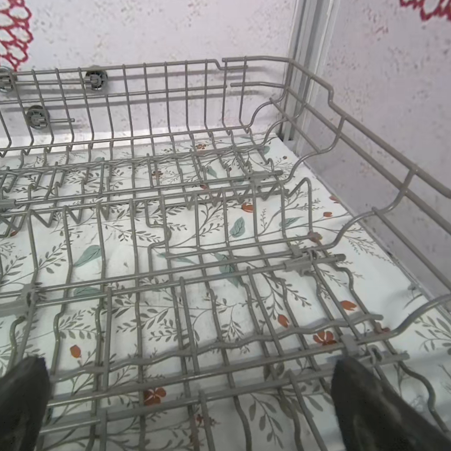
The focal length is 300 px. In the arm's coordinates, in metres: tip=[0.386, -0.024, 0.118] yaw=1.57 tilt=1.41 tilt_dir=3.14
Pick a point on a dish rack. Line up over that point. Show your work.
Dish rack: pixel (84, 182)
Spot straight below the gripper: below the picture
Offset right in the picture ≈ -0.128 m
Offset up in the picture ≈ 0.263 m
Picture right, in the arm's axes = (cos(yaw), sin(yaw)) = (cos(1.57), sin(1.57)) = (0.001, 1.000)
Picture up, in the arm's axes = (-sin(yaw), cos(yaw)) = (-1.000, 0.001)
Move = offset right × picture right + offset up × picture up = -0.128 × (0.001, 1.000) + 0.263 × (-1.000, 0.001) = (-0.263, -0.128) m
New position = tip + move = (0.386, -0.024) + (-0.263, -0.128) = (0.123, -0.152) m
Length of the move = √((-0.263)² + (-0.128)²) = 0.292 m
Lined up before moving (within 0.02 m)? 0.292 ≥ 0.02, so no
